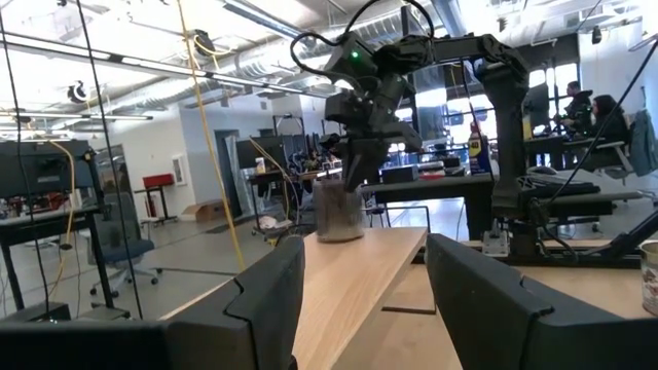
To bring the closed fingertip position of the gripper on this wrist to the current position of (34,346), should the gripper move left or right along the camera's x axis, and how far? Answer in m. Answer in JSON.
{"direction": "left", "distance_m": 0.042}

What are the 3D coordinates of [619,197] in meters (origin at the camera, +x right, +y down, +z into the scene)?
(0.791, 0.026, 0.905)

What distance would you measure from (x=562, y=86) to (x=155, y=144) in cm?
629.5

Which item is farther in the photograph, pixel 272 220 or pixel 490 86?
pixel 272 220

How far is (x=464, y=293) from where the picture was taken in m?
0.081

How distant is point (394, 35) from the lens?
4244mm

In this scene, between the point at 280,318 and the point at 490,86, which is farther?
the point at 490,86

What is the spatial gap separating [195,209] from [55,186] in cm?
367.4

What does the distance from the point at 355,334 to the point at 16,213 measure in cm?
284.8

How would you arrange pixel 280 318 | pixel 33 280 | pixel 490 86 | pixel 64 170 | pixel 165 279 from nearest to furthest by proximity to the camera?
pixel 280 318 < pixel 490 86 < pixel 64 170 < pixel 33 280 < pixel 165 279

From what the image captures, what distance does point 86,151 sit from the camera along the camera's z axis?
2.327 meters

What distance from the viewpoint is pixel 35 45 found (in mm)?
3442

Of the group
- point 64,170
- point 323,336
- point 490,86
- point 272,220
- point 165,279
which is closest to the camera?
point 323,336

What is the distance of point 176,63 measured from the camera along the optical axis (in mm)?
4779

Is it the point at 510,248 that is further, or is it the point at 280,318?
the point at 510,248

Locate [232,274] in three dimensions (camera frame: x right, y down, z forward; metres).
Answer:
(-1.017, 0.891, 3.415)

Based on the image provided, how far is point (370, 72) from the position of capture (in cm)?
50.7

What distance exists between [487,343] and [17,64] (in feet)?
18.155

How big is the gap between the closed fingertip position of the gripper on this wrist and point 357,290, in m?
0.234

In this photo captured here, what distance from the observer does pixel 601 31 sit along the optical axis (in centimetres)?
431.7

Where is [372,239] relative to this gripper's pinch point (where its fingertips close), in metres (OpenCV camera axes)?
(0.051, 0.058, 0.386)

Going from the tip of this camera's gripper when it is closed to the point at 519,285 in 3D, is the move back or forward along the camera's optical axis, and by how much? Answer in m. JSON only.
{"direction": "back", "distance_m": 0.040}

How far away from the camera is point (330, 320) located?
0.907 feet

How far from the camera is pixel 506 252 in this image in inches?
28.29

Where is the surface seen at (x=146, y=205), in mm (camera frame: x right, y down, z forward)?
(-3189, 288, 5696)

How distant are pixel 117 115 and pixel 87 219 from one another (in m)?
3.748

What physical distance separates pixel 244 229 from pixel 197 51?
2.738 m
